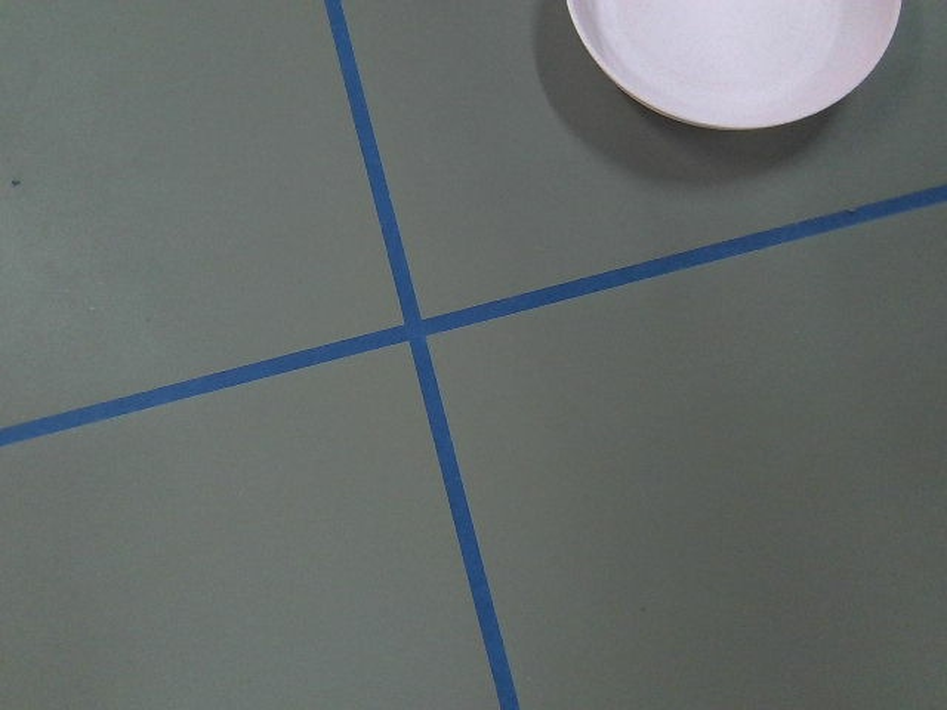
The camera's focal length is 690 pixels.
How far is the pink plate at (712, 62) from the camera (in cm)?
39.1
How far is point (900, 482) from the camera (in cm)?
38.3
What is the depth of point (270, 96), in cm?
42.1
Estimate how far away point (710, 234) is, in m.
0.40
